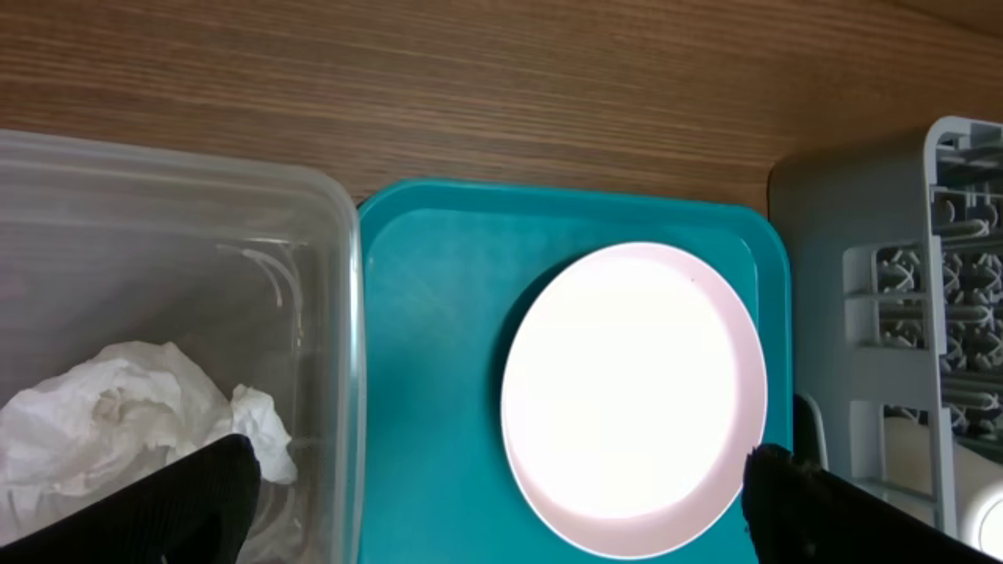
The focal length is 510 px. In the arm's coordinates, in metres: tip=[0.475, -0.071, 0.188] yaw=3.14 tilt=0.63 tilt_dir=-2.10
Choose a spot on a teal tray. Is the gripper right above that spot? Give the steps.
Teal tray: at (467, 243)
Going straight down, the gripper lands at: (379, 370)
Gap right in the image: about 0.048 m
Gap up in the image: about 0.071 m
Image right, in the arm's axes = (cos(yaw), sin(yaw)) = (cos(3.14), sin(3.14)) = (-1.000, 0.002)
Image up, in the arm's axes = (-sin(yaw), cos(yaw)) = (-0.002, -1.000)
Move = gap right * image right + gap up * image up = 0.048 * (-1.000, 0.002) + 0.071 * (-0.002, -1.000) = (-0.048, -0.071) m
New position = tip + move = (0.475, -0.071) + (-0.048, -0.071) = (0.427, -0.142) m
Distance to move = sqrt((-0.048)^2 + (-0.071)^2) = 0.086 m
Lined up (within 0.02 m)? 0.086 >= 0.02, so no
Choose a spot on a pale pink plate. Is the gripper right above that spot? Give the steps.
Pale pink plate: at (635, 384)
Going straight down, the gripper lands at: (379, 370)
Gap right in the image: about 0.159 m
Gap up in the image: about -0.014 m
Image right, in the arm's axes = (cos(yaw), sin(yaw)) = (cos(3.14), sin(3.14)) = (-1.000, 0.002)
Image up, in the arm's axes = (-sin(yaw), cos(yaw)) = (-0.002, -1.000)
Move = gap right * image right + gap up * image up = 0.159 * (-1.000, 0.002) + (-0.014) * (-0.002, -1.000) = (-0.159, 0.014) m
New position = tip + move = (0.475, -0.071) + (-0.159, 0.014) = (0.316, -0.057) m
Distance to move = sqrt((-0.159)^2 + 0.014^2) = 0.160 m
Lined up (within 0.02 m)? 0.160 >= 0.02, so no
